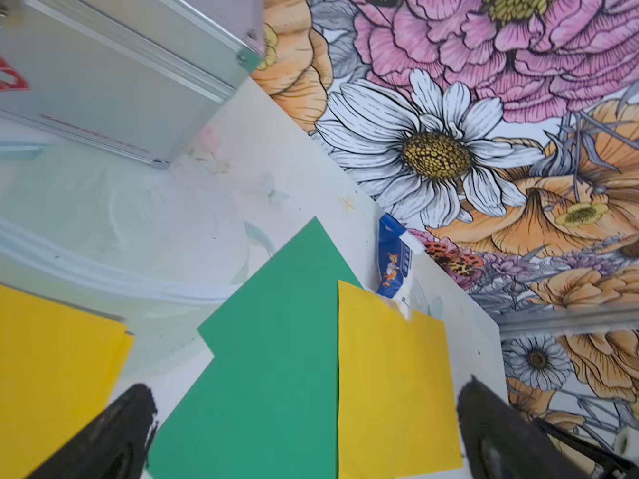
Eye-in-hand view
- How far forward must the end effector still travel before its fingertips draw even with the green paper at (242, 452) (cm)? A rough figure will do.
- 10 cm
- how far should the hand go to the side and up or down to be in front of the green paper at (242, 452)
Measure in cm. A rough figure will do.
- 6 cm to the left; 20 cm down
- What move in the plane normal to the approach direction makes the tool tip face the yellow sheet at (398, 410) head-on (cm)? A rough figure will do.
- 12 cm to the right; 32 cm down
